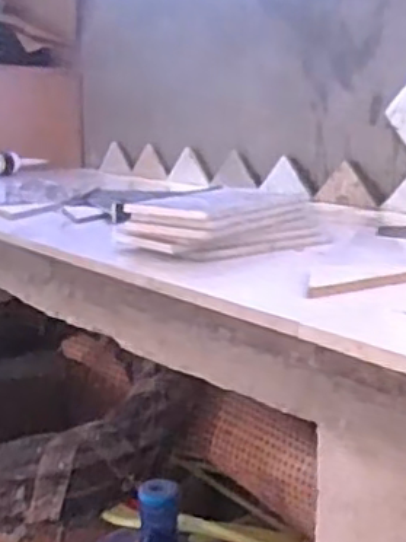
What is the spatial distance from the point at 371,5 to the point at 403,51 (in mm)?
97

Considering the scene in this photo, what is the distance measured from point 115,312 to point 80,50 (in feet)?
4.082

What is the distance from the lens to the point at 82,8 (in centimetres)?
190.8

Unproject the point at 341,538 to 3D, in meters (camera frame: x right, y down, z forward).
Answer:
(0.100, 0.193, 0.582)

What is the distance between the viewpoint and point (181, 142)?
5.330 feet

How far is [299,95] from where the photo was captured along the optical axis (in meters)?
1.365

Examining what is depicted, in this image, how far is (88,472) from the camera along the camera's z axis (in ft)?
4.078

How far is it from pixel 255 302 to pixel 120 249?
263 millimetres

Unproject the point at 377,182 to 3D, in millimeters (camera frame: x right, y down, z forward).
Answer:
(264, -133, 1230)

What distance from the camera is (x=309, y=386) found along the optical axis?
0.588 m

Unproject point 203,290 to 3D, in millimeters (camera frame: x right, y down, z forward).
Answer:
(0, 16, 667)

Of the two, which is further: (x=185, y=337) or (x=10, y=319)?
(x=10, y=319)

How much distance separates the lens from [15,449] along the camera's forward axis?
3.913 feet

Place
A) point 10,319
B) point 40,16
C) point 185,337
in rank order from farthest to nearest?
point 40,16 > point 10,319 > point 185,337

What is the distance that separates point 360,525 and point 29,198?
82.3cm

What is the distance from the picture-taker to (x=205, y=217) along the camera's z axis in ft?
2.453

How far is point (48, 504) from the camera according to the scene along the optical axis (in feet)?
3.967

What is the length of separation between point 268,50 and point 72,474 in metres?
0.781

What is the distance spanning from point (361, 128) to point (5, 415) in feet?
3.113

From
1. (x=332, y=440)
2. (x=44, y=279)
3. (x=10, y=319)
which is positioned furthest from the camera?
(x=10, y=319)

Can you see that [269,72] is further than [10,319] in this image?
No

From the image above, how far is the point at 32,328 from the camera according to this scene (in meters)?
1.729

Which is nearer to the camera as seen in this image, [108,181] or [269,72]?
[269,72]
